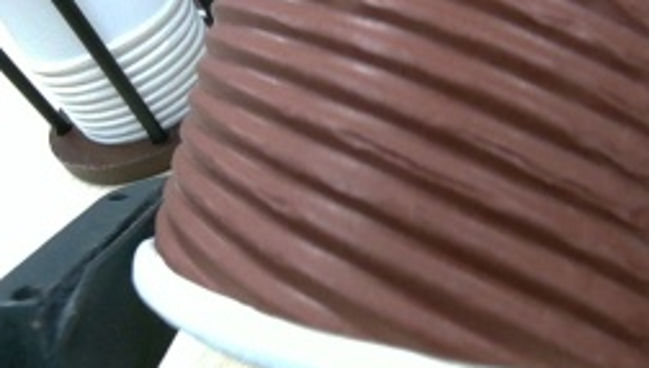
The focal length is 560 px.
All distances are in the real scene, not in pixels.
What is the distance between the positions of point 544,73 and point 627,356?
28mm

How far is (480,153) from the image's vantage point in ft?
0.167

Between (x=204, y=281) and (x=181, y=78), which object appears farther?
(x=181, y=78)

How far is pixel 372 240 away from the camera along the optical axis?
53mm

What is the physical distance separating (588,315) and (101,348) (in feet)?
0.194

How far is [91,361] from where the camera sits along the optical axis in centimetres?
7.4

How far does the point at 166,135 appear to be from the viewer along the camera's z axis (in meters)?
0.251

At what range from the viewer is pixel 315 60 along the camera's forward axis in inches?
2.19

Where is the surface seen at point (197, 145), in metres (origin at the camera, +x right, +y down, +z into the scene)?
(-0.014, -0.005, 0.066)

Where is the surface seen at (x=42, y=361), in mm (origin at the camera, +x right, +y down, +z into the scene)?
(-32, 20, 68)

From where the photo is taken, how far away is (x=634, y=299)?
5.1 centimetres

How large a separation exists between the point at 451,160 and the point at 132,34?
0.205 metres

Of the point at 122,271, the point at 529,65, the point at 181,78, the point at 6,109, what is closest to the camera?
the point at 529,65

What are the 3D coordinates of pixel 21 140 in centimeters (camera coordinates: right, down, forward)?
(-16.3, -2.4, 32.0)

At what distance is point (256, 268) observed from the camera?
0.057 meters

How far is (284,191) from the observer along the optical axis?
0.056 metres

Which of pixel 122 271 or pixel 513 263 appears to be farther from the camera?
pixel 122 271

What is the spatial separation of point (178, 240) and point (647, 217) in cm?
5.0

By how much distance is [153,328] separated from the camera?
8.6 cm

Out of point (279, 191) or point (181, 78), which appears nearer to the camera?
point (279, 191)

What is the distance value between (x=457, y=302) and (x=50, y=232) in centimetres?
24.2

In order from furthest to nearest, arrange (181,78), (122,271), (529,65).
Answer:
(181,78) > (122,271) > (529,65)
